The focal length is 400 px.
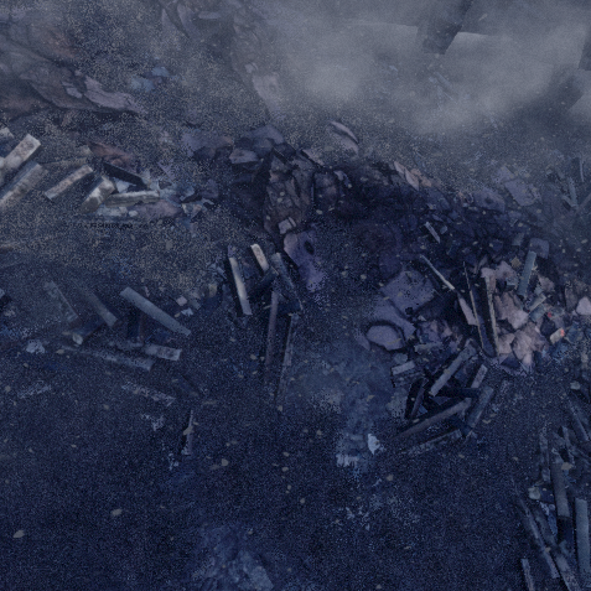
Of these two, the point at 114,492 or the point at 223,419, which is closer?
the point at 114,492

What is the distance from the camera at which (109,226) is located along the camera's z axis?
7323 mm

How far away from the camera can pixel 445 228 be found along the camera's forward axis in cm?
897

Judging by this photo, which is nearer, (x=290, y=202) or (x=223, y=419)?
(x=223, y=419)

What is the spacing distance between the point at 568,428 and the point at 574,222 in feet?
20.6

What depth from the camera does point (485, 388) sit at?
24.7ft

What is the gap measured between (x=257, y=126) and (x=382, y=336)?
213 inches

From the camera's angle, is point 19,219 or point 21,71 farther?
point 21,71

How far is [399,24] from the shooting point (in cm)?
1160

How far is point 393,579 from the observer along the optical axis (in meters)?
5.95

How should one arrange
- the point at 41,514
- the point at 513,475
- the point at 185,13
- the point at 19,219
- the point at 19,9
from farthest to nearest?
the point at 185,13 > the point at 19,9 > the point at 513,475 > the point at 19,219 > the point at 41,514

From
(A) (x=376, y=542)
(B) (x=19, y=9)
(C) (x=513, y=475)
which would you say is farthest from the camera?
(B) (x=19, y=9)

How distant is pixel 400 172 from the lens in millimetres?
9222

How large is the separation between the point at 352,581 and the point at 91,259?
6.49m

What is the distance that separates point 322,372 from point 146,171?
512 cm

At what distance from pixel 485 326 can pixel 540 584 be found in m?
4.86

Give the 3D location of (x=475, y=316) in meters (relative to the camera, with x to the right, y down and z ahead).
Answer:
(4.00, 0.47, 8.37)

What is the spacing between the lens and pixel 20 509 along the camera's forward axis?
5.13 metres

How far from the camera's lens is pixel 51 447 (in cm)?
556

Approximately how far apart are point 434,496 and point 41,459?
19.5 ft

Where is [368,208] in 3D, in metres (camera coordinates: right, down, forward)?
(1.68, -1.93, 8.80)

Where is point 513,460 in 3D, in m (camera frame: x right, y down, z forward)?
(4.17, 3.14, 7.05)

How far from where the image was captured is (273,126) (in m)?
9.02
